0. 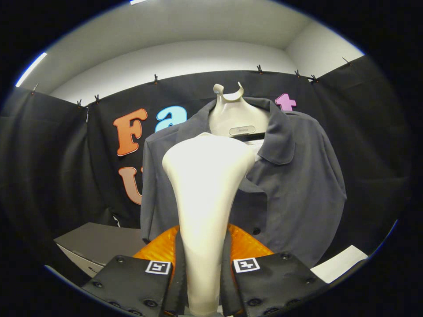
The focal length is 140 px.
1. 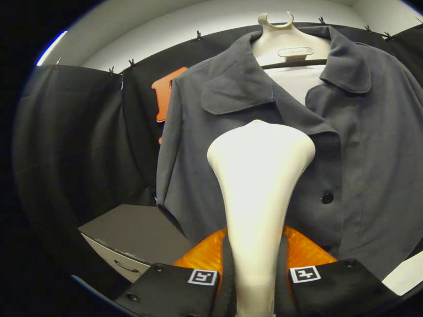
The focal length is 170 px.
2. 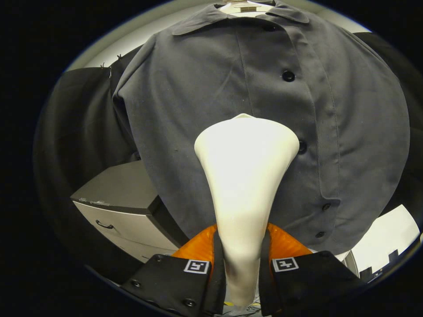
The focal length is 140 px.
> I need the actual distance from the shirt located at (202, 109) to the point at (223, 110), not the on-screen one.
about 2.4 centimetres
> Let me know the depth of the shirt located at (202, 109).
about 15.2 centimetres
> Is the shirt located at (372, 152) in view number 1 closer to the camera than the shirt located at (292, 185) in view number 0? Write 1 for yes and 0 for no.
1
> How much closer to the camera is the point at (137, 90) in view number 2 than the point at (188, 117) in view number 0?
72.1 centimetres
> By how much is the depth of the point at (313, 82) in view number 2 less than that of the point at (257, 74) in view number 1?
5.6 centimetres
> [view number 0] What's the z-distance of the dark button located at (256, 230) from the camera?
about 21.1 centimetres
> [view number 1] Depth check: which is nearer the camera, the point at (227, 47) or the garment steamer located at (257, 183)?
the garment steamer located at (257, 183)
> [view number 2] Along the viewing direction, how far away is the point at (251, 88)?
about 13.4 centimetres
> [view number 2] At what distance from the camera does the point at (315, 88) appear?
about 11.1 centimetres
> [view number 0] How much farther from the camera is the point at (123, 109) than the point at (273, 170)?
about 62.5 centimetres
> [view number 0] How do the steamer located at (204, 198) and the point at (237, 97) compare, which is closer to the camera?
the steamer located at (204, 198)
